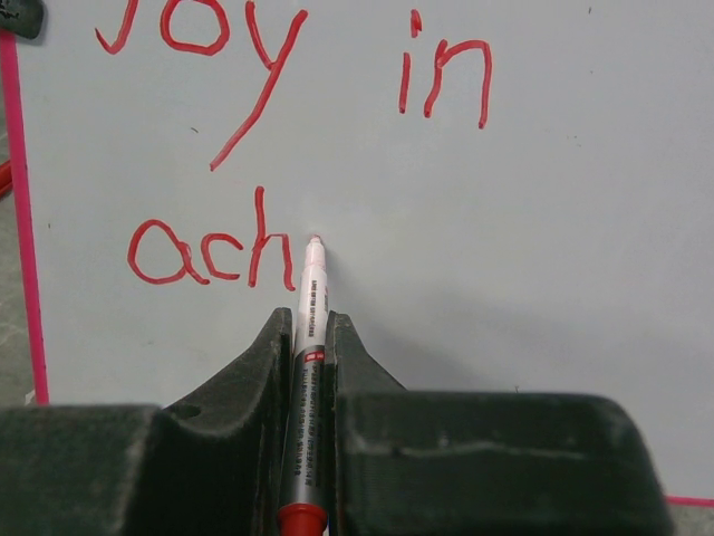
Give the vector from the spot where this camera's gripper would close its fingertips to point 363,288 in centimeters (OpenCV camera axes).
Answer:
(1.5, -0.9, 6.4)

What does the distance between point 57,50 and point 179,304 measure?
10.5cm

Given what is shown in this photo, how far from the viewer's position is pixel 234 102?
17.4 cm

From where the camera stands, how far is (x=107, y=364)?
21.7 centimetres

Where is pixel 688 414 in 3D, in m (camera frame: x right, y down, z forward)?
(0.180, 0.080, 0.268)

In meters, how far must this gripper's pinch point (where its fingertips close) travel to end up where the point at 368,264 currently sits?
0.064

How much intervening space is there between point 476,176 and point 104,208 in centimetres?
14.9

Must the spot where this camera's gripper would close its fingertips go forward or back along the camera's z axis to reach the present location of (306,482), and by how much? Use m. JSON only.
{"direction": "back", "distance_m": 0.055}

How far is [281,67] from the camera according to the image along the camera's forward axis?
0.562ft

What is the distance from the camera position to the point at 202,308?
0.686ft

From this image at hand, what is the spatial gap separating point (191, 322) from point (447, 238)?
118mm

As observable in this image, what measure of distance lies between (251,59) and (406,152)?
66 mm

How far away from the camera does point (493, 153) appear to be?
19.3 centimetres

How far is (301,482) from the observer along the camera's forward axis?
0.307ft

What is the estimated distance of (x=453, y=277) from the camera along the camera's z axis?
0.704 ft

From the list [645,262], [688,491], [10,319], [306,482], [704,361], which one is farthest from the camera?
[688,491]

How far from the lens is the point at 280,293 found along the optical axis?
0.209 m

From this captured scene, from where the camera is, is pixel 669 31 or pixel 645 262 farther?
pixel 645 262

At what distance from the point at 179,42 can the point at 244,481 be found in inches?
6.06

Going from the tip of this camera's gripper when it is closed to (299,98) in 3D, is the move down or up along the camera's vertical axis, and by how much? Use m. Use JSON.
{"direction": "up", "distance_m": 0.080}

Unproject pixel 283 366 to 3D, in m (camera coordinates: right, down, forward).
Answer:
(-0.017, 0.023, 0.115)

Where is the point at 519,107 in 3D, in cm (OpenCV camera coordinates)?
(6.1, -6.1, 18.6)

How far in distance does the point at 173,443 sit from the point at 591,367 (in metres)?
0.247

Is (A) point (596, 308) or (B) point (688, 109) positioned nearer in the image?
(B) point (688, 109)

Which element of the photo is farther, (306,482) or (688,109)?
(688,109)

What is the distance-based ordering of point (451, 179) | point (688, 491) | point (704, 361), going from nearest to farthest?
point (451, 179)
point (704, 361)
point (688, 491)

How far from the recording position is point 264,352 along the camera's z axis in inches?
4.43
